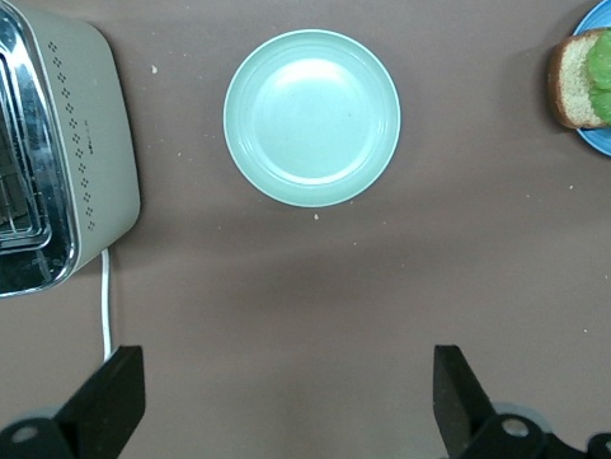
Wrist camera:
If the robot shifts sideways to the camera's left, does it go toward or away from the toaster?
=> toward
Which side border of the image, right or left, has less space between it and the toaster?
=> left
